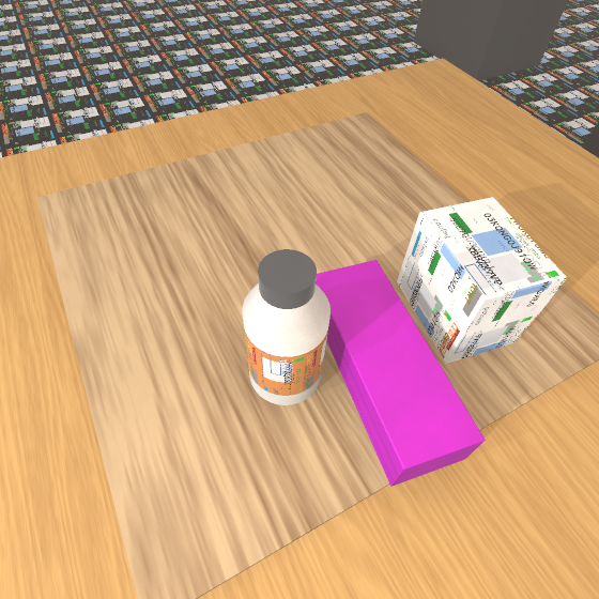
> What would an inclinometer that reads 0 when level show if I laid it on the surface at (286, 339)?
about 60 degrees
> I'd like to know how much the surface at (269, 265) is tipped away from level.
about 0 degrees
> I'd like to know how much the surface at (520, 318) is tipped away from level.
about 90 degrees
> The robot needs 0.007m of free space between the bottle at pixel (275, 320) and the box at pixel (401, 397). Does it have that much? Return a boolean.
true
